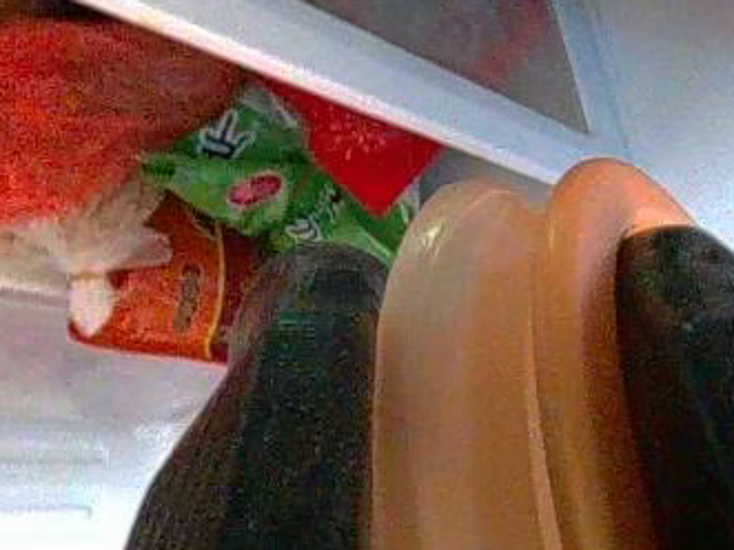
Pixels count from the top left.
- For this image, determine the depth of pixel [262, 464]. Measure in cm.
= 6.2
- What is the distance between the camera and pixel [304, 49]? Measure in cm.
= 32.4
- Which is nearer in depth, pixel [89, 331] or pixel [431, 375]?
= pixel [431, 375]
- Camera distance of pixel [635, 96]? Measure in cm.
= 47.5
- How distant is pixel [269, 185] from pixel [262, 464]? Measure in cm.
= 38.8
- Tell me: pixel [89, 58] or pixel [269, 185], which is nearer the camera?
= pixel [89, 58]
- Next, the distance between pixel [431, 375] and pixel [89, 58]. Measure in cm.
= 34.7
